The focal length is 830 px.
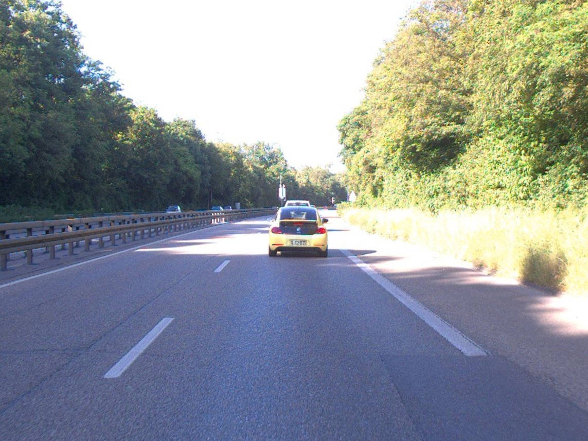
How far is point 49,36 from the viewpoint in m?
75.4

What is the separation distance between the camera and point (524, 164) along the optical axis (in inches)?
1176

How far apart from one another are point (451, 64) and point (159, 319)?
29306 mm

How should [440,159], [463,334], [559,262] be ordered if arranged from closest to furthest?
[463,334]
[559,262]
[440,159]

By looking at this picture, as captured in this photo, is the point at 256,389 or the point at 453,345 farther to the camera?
the point at 453,345

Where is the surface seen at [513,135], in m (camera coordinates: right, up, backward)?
(8.04, 2.97, -30.28)

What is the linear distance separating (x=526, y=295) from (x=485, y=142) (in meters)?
22.3

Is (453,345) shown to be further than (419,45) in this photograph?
No

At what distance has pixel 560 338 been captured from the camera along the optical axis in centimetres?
989

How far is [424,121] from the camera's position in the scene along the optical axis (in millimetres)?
39213

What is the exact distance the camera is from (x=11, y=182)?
70315 millimetres

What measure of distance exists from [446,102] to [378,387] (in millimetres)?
35044

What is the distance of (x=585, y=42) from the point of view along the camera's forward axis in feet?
69.4

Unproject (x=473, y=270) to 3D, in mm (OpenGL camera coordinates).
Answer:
(4352, -1151, -20103)

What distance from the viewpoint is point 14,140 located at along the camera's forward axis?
61172 millimetres

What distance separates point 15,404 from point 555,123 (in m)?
27.4

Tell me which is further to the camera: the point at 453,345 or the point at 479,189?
the point at 479,189

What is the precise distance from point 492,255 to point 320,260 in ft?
15.6

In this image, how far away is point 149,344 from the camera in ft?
29.4

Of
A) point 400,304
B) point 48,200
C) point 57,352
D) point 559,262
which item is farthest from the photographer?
point 48,200

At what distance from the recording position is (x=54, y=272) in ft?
58.1

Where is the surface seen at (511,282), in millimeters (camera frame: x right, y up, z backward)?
(4431, -1213, -16924)

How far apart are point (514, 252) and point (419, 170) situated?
31194 mm
